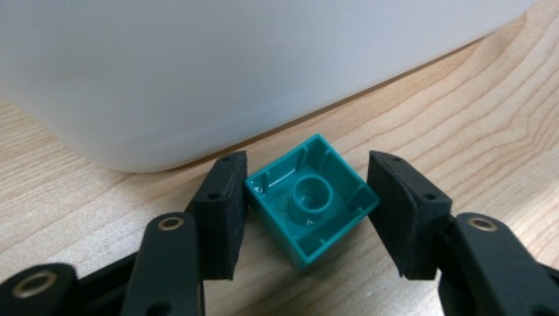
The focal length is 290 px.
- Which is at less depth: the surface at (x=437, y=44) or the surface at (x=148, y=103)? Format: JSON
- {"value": "surface at (x=148, y=103)"}
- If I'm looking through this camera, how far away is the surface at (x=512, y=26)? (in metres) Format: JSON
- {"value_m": 0.177}
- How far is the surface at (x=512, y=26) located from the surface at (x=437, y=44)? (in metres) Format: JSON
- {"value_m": 0.096}
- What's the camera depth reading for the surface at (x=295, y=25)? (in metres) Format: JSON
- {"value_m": 0.073}
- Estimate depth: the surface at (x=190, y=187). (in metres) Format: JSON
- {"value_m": 0.112}
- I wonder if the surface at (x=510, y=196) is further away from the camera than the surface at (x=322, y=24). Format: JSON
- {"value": true}
